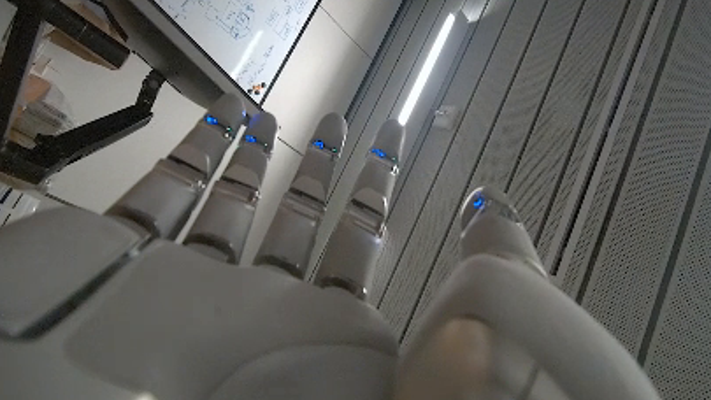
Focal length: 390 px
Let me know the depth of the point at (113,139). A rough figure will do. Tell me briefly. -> The distance from the camera to the point at (113,139) is 0.8 m.
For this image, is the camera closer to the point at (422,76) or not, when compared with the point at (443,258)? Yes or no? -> no
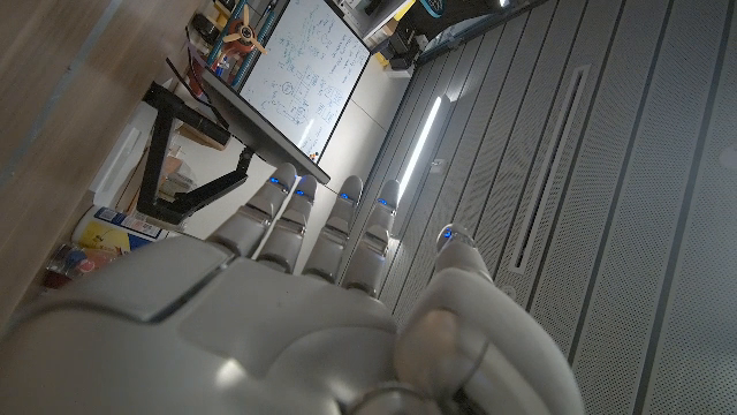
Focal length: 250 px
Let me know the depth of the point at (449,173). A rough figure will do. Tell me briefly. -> The distance from the camera to the point at (449,173) is 2.0 m.
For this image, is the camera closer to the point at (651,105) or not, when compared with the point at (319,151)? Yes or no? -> yes
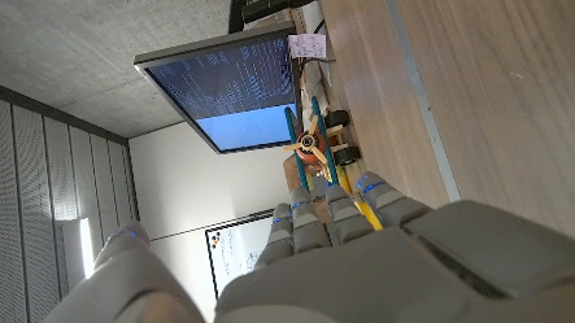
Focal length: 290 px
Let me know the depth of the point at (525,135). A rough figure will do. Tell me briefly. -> The distance from the camera to the point at (525,135) is 0.2 m.
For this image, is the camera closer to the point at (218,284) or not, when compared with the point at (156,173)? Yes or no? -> yes
